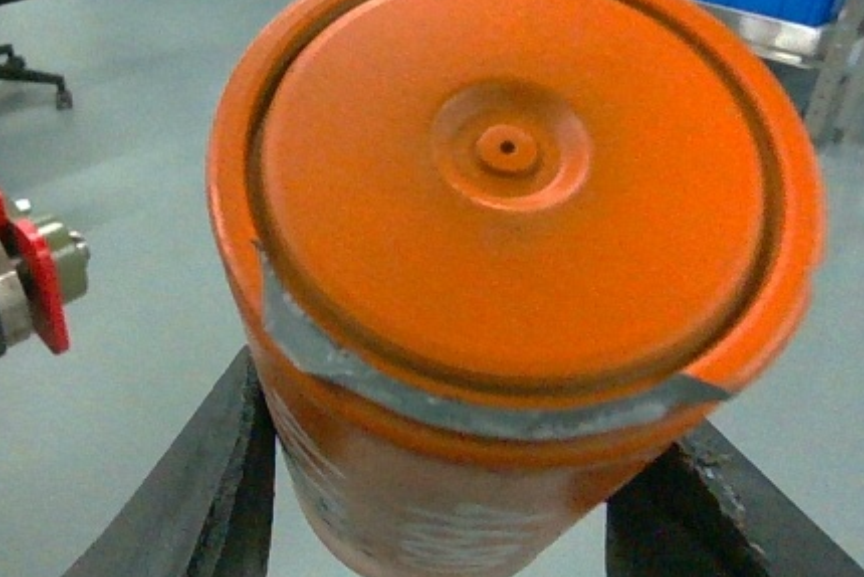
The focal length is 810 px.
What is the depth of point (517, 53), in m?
0.065
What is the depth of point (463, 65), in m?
0.065
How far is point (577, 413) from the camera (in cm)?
6.0
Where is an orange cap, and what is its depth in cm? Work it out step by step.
Pixel: (511, 248)
Endpoints: (295, 0), (662, 450)
Size in the image = sqrt((662 - 295)^2 + (450 - 0)^2) = 581 px
Physical size ≈ 4.5 cm
Distance = focal length * physical size / size in the image = 810 * 4.5 / 581 = 6.3 cm
